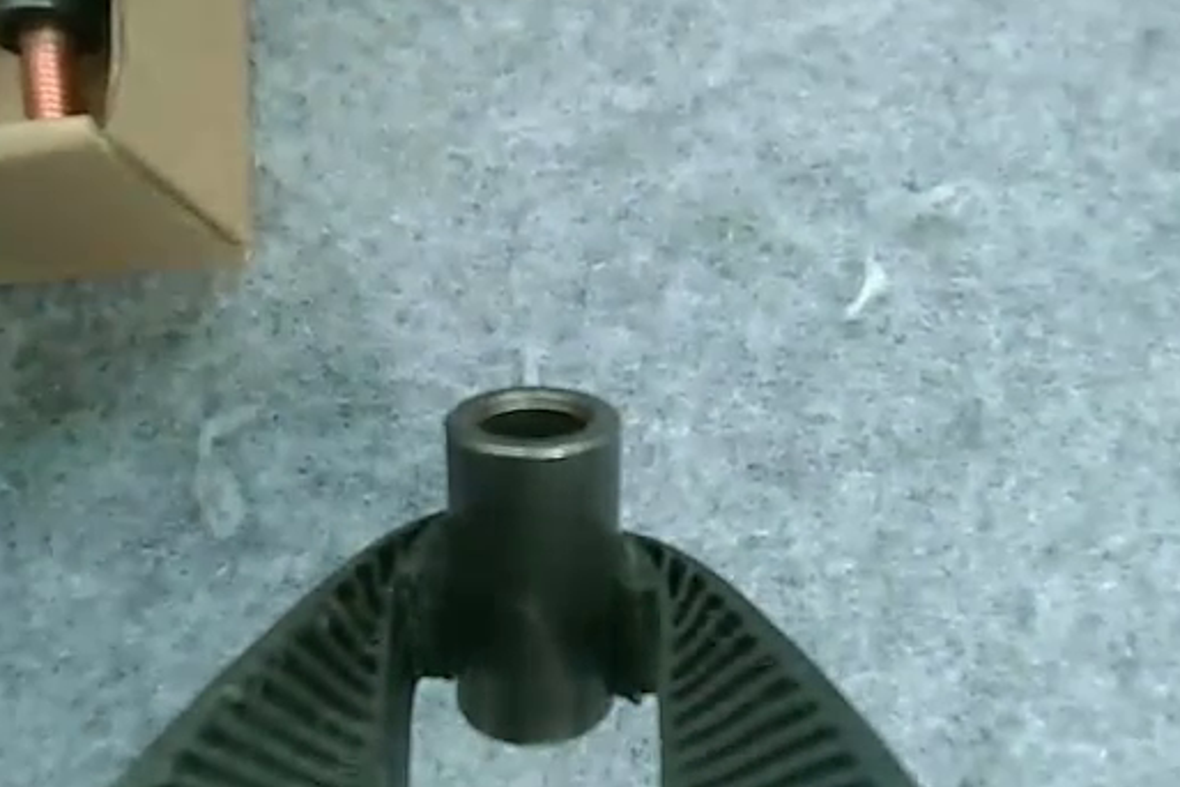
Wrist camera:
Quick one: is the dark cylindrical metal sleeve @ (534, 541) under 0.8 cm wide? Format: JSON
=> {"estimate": false}
